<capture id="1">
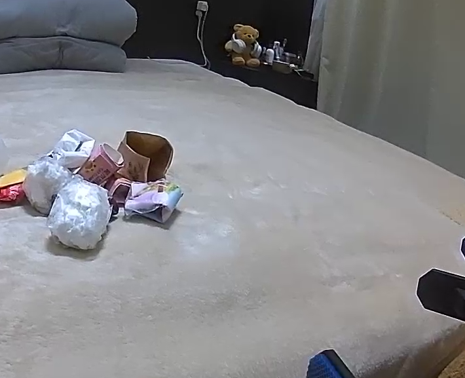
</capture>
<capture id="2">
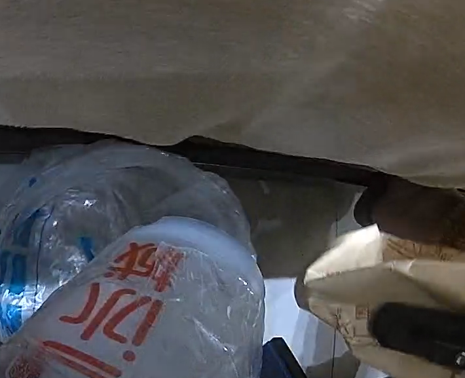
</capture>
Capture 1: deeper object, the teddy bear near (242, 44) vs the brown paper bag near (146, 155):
the teddy bear
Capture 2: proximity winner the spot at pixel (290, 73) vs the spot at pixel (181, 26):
the spot at pixel (181, 26)
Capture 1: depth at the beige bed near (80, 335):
0.238 m
